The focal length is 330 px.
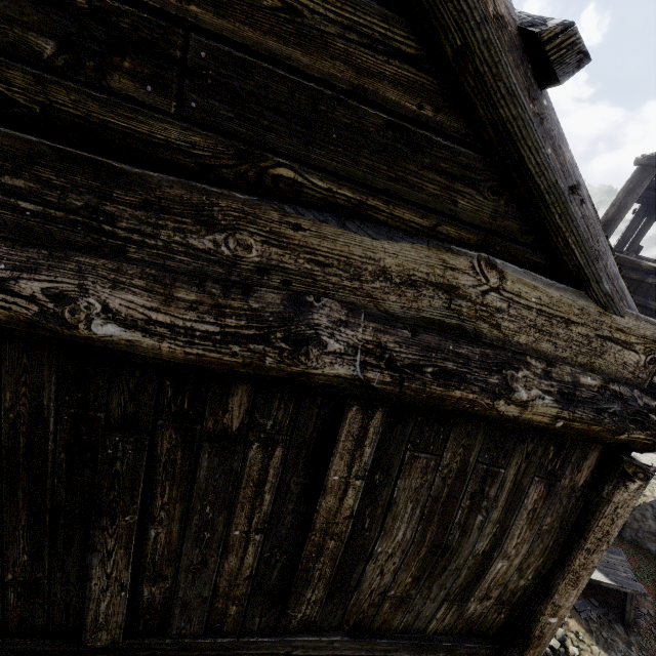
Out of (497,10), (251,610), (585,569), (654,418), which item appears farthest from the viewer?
(585,569)

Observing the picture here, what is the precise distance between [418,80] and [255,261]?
100cm

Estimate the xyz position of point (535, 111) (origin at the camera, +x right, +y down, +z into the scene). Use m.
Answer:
(0.85, -0.89, 1.35)

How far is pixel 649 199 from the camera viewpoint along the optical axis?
31.2ft

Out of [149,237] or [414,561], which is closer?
[149,237]

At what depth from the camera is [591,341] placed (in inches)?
74.7

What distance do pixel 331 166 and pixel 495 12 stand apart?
77 centimetres

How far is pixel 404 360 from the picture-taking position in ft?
5.26

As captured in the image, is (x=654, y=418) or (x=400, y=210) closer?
(x=400, y=210)

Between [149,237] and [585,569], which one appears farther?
[585,569]

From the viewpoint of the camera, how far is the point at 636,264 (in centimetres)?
823

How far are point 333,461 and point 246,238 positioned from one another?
125 cm

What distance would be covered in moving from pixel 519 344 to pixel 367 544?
1.58 meters

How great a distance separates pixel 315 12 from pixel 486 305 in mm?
1445

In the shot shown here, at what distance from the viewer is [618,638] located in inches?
247

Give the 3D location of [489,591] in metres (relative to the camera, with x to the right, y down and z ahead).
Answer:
(1.25, 2.04, 2.53)

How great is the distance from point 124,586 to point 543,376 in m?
2.72

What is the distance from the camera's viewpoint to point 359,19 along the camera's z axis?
122 cm

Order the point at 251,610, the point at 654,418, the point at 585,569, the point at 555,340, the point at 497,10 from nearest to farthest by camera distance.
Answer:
the point at 497,10 → the point at 555,340 → the point at 654,418 → the point at 251,610 → the point at 585,569

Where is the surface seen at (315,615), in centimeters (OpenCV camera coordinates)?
(-9, 192, 220)

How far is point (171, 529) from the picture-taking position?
1940 mm

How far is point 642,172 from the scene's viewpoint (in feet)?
27.7

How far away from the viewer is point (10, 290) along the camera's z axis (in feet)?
4.33
